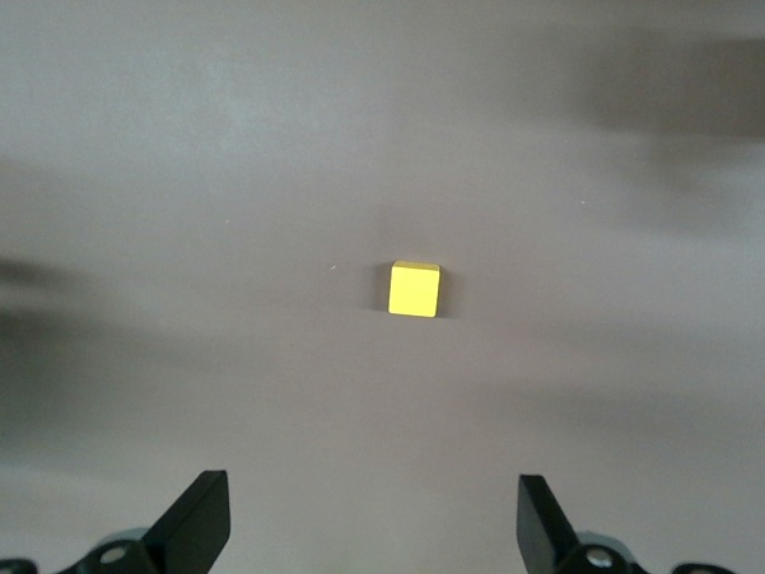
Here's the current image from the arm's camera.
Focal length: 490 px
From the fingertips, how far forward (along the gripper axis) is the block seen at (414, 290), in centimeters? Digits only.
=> 35.7
